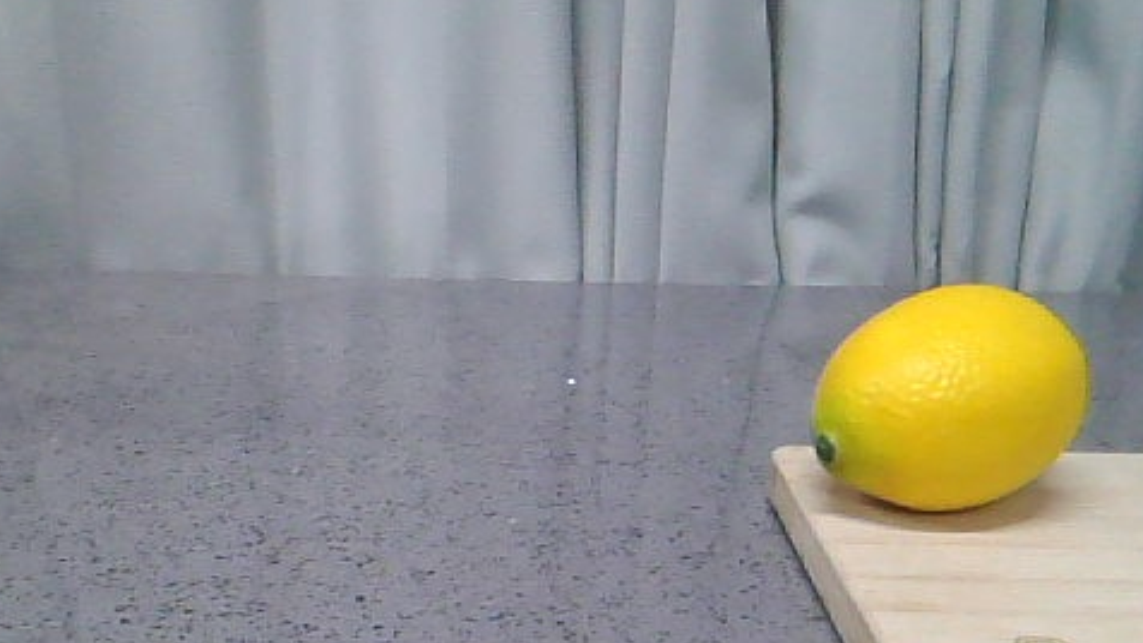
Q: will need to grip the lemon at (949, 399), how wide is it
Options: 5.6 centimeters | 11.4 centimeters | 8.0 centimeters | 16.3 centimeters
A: 8.0 centimeters
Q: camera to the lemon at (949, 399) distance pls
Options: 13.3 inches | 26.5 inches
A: 13.3 inches
